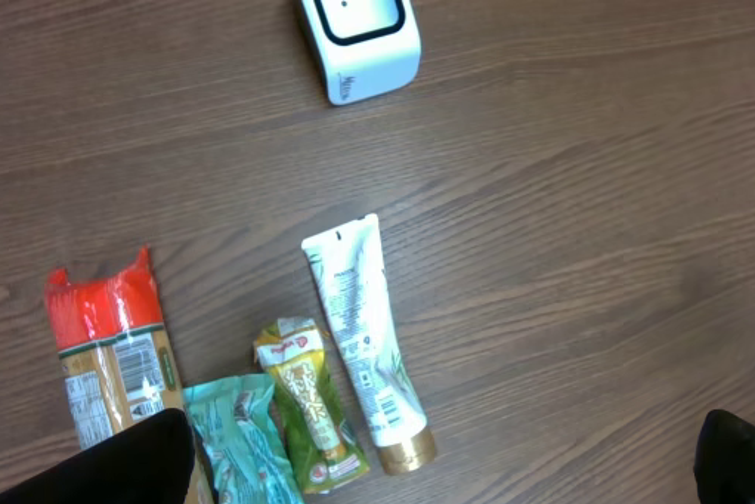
Query: If the image were flipped horizontally, which would be further left, the teal packet seen at (240, 472) or the long orange-red package?
Result: the teal packet
Query: If you edit the photo so the teal packet seen at (240, 472) and the white barcode scanner trade places, would the white barcode scanner then be on the left or right of the teal packet seen at (240, 472)?
Result: left
Query: Which half of the photo could you skip when looking for the long orange-red package, right or left?
Result: right
Query: If you read the image row by row starting at the bottom edge, which of the green packet seen at (312, 426) or the white barcode scanner comes up first?
Result: the green packet
Query: After turning the picture upside down, would the green packet seen at (312, 426) end up nearer the bottom edge than the white barcode scanner?
Result: no
